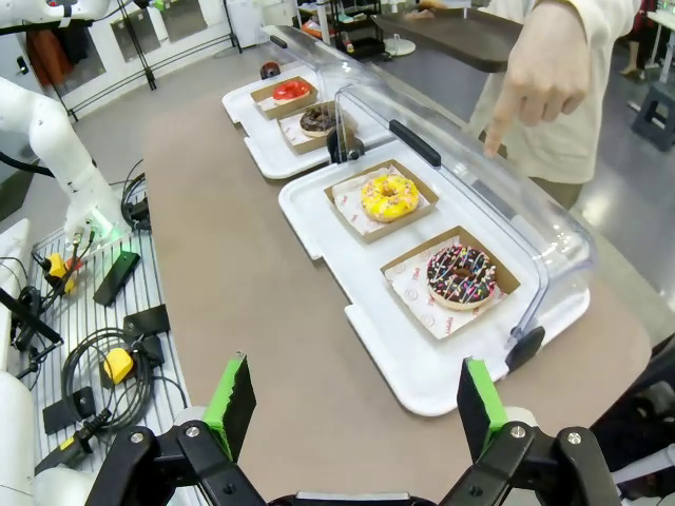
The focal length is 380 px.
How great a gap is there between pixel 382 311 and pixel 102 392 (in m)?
0.578

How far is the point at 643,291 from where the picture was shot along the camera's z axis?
1320 millimetres

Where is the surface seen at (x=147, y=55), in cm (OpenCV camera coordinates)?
(-203.8, -220.3, 330.9)

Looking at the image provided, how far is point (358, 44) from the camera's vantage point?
2947mm

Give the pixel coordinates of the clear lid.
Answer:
[464,158]

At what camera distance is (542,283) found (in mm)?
320

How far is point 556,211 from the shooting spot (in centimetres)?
36.7

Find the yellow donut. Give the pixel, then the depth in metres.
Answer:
(389,196), 0.626 metres

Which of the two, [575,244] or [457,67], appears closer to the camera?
[575,244]

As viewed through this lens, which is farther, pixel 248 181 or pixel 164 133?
pixel 164 133

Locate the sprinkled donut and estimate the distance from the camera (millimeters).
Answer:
[461,274], 502 millimeters

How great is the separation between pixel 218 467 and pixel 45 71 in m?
4.312

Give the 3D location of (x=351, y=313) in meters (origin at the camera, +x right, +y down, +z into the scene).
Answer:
(0.017, 0.066, 0.491)

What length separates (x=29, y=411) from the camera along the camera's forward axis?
26.9 centimetres

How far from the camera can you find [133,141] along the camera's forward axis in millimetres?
2670

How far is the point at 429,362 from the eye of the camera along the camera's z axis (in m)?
0.455

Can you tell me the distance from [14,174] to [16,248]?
11.568ft

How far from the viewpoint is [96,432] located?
1.835ft

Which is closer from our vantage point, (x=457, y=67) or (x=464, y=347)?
(x=464, y=347)

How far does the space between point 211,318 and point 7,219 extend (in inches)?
135.68
